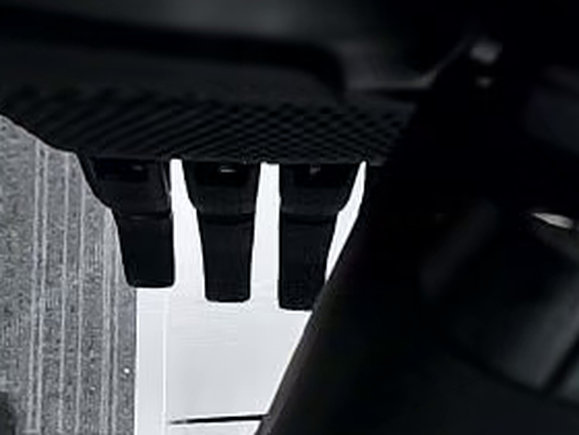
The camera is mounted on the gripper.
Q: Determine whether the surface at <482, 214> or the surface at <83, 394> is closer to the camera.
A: the surface at <482, 214>
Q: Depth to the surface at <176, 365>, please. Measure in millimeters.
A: ~500mm
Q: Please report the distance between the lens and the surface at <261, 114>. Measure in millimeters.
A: ~76mm
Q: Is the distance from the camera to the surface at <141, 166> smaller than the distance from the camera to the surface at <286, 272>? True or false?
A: true
